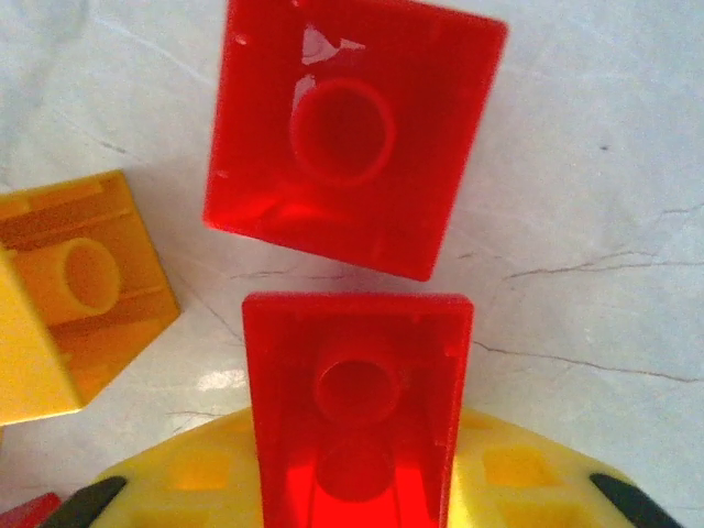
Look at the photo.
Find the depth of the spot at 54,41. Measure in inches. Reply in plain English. It's roughly 2.9 inches from the lens.
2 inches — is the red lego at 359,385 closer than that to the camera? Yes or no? no
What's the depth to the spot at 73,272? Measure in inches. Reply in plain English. It's about 2.6 inches away.
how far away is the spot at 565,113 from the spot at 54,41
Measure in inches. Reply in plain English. ~3.5 inches
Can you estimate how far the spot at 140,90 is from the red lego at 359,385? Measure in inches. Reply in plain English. Estimated: 2.5 inches.
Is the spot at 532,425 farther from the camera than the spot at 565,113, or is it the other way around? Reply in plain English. The more distant is the spot at 532,425.
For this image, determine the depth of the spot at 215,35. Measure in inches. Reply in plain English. That's 2.8 inches.
